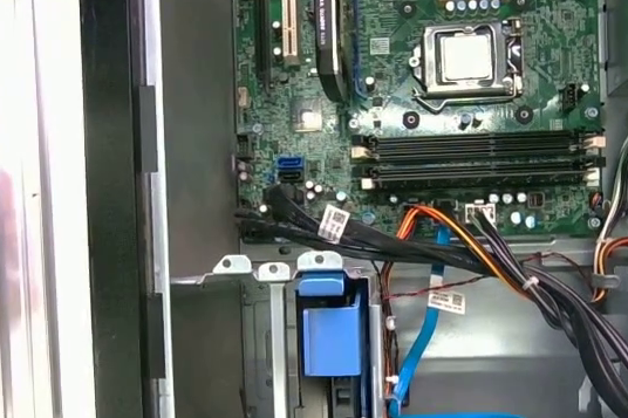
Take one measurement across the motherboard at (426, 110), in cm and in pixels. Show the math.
True size ≈ 24.6 cm
Edge pixels: (237, 110), (601, 110)
Size in the image = 601 - 237 = 364 px
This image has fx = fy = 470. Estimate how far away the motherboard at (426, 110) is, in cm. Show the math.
Depth = focal length × true size / size in the image = 470 × 24.6 / 364 = 31.8 cm
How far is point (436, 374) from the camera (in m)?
0.334
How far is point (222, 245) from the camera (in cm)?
28.5
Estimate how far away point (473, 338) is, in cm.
33.2
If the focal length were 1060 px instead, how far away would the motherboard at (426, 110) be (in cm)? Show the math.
Depth = focal length × true size / size in the image = 1060 × 24.6 / 364 = 71.6 cm
